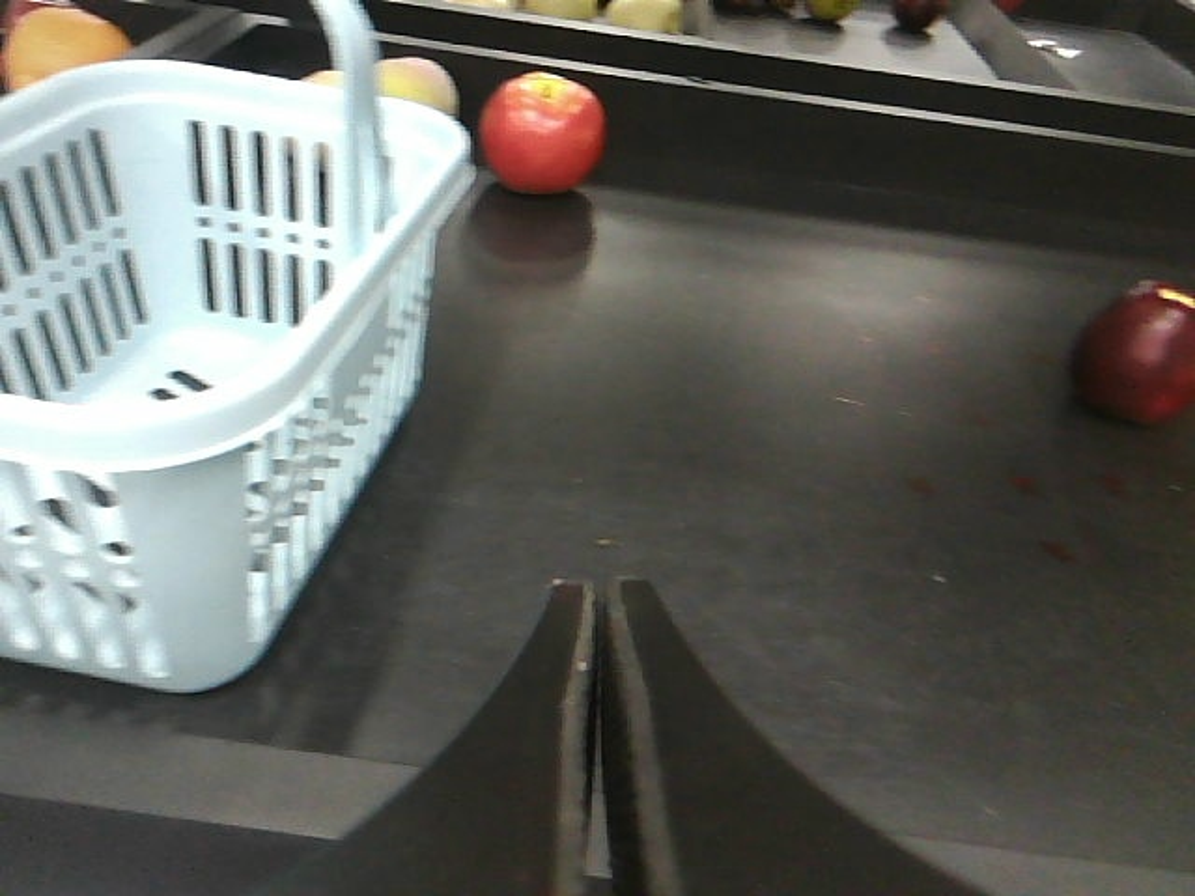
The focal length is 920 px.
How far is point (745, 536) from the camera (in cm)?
46.6
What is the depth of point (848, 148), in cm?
85.0
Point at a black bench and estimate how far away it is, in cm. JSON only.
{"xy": [785, 486], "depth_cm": 50.3}
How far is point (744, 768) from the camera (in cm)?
7.5
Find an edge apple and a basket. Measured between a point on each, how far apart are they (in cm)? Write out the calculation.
Edge apple: at (1139, 353), depth ≈ 54.9 cm
Basket: at (189, 542), depth ≈ 30.2 cm
Difference in the image plane ≈ 46.1 cm
Depth difference = 54.9 - 30.2 = 24.7 cm
Straight-line distance = √(difference in the image plane² + depth difference²) = √(46.1² + 24.7²) = 52.3 cm
